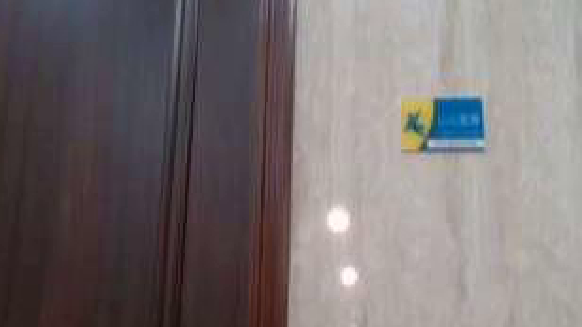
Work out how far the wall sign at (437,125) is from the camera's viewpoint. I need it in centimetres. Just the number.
85.1
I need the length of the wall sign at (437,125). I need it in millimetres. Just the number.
112
